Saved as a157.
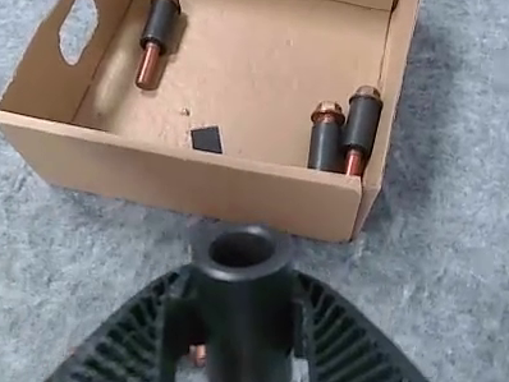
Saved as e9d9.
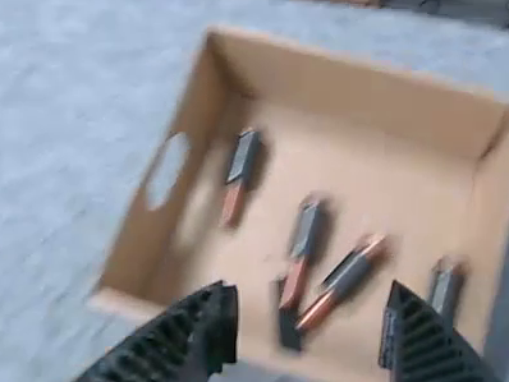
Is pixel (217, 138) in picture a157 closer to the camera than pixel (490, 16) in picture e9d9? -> Yes.
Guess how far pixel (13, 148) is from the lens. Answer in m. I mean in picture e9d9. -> 0.405 metres.
